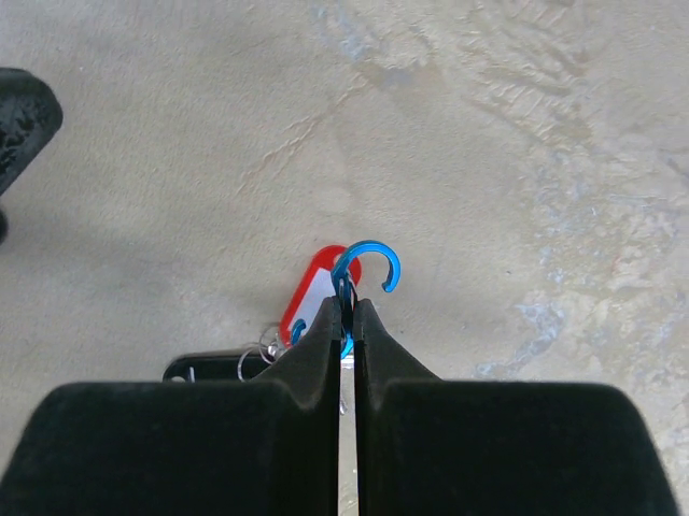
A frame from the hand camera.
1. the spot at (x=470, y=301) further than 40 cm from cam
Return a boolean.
false
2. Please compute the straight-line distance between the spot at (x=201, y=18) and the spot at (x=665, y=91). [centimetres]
19.4 cm
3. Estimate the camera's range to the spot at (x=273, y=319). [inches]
7.0 in
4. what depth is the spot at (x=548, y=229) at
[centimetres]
19.3 cm
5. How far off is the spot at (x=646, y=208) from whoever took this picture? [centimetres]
20.1 cm
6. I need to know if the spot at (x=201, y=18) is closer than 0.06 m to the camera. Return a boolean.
false
